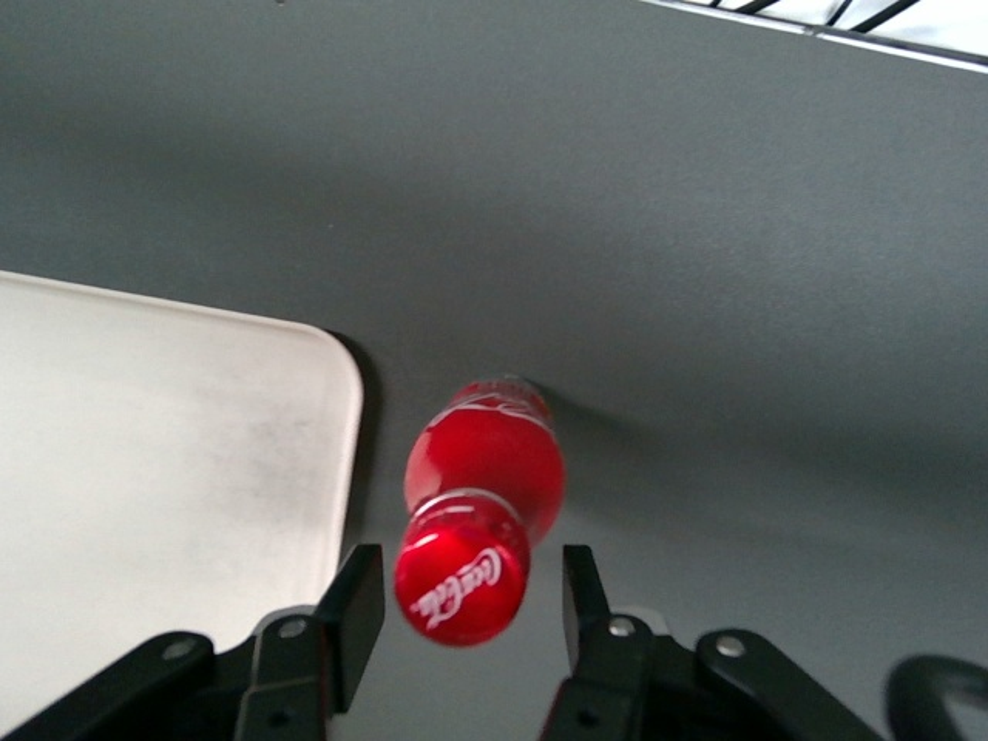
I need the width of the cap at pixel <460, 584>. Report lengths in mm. Approximately 24 mm.
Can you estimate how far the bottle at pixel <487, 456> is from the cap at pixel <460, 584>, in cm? Approximately 4.7 cm.
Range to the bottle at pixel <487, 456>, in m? Approximately 0.151 m.
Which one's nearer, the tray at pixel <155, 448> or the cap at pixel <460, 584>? The cap.
